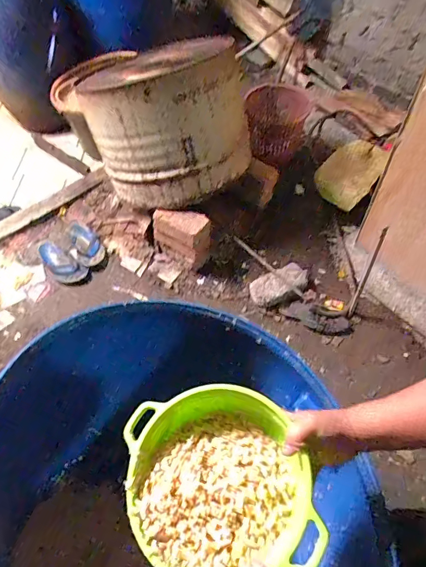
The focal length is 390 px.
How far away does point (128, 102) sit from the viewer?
1185 millimetres

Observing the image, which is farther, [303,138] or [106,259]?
[303,138]

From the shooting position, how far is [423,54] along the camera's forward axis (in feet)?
5.624

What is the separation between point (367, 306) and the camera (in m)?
1.473

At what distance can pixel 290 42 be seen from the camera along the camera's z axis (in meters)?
2.153

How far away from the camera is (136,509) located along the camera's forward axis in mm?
444

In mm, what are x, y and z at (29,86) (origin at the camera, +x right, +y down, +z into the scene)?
(-995, -1068, 2097)

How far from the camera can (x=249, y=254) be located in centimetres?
152.9

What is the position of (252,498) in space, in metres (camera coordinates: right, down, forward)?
(0.047, 0.258, 0.464)

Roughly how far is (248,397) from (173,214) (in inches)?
39.69

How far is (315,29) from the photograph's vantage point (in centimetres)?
196.1

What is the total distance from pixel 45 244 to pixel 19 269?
0.476ft

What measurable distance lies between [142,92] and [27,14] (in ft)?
3.995

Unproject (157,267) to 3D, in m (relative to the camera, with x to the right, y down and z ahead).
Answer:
(-0.225, -0.064, 1.555)

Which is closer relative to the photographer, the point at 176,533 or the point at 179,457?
the point at 176,533

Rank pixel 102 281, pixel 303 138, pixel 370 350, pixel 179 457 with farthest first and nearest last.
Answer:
pixel 303 138 → pixel 102 281 → pixel 370 350 → pixel 179 457

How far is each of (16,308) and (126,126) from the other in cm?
77.8

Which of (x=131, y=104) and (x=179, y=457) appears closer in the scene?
(x=179, y=457)

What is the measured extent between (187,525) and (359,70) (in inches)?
86.00

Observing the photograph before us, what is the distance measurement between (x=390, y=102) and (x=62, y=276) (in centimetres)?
176.1

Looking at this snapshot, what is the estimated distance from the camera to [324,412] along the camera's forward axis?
17.56 inches

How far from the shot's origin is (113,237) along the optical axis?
1651mm

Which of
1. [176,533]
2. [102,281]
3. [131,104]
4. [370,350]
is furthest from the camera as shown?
[102,281]
